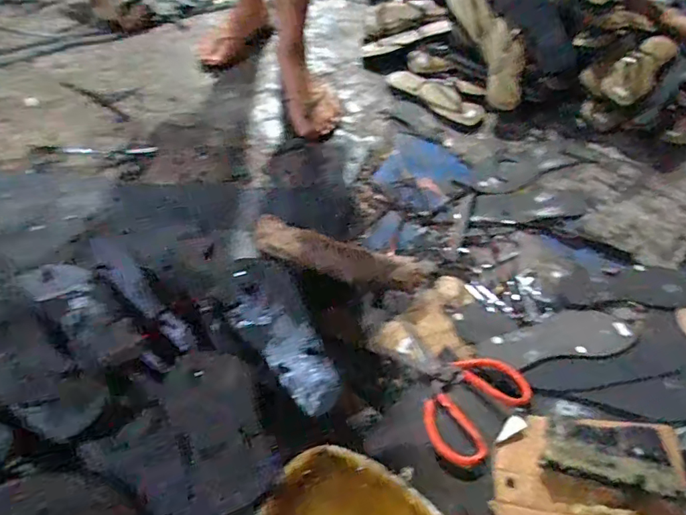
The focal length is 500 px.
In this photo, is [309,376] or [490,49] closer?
[309,376]

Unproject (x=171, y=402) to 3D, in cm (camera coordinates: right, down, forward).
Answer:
(-19.0, 16.4, 61.1)

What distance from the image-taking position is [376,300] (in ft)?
2.33

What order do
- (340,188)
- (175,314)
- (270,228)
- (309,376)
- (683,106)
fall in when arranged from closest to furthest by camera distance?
(309,376) → (175,314) → (270,228) → (340,188) → (683,106)

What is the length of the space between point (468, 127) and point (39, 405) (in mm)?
822

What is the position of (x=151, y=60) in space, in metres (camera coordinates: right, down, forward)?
(-0.408, -0.428, 1.148)

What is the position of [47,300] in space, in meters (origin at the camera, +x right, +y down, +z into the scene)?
(-0.348, 0.050, 0.660)

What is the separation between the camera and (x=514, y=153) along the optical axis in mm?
955

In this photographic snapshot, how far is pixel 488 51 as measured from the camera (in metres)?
1.03

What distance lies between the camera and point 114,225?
864 millimetres

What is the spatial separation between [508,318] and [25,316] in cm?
61.5

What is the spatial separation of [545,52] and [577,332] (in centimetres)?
65.5

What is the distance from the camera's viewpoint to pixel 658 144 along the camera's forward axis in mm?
972

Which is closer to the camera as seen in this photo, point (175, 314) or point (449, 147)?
point (175, 314)

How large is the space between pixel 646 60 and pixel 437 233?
2.022ft

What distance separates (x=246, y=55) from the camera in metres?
1.11

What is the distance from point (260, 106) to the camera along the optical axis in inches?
41.24

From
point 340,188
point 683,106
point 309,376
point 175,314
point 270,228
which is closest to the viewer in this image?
point 309,376

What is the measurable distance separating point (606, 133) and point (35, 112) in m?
1.14

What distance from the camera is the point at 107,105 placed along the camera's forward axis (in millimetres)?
1077

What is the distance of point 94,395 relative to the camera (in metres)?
0.60

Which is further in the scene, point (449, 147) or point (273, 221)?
point (449, 147)

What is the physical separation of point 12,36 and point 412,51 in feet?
2.91
